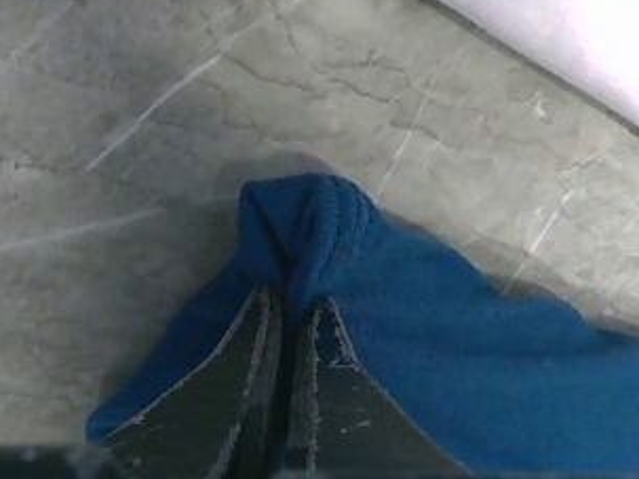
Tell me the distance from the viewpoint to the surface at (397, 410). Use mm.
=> 93
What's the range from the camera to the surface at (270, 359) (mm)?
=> 112
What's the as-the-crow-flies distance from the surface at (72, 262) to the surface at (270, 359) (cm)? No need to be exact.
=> 6
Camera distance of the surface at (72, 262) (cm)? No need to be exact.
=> 15
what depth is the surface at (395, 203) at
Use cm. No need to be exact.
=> 17
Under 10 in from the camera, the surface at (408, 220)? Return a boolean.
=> True
